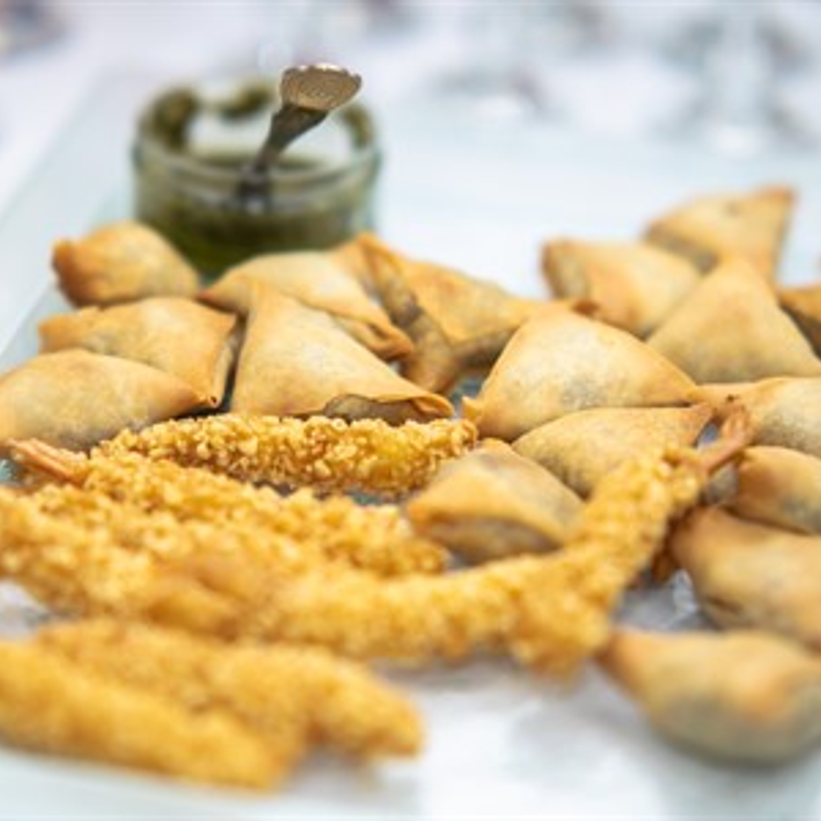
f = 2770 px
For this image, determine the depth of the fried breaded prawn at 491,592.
Depth: 25.4 in.
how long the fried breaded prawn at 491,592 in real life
It's about 5.6 in long.
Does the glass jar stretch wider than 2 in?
Yes.
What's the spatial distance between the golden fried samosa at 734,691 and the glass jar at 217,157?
11.9 in or so.
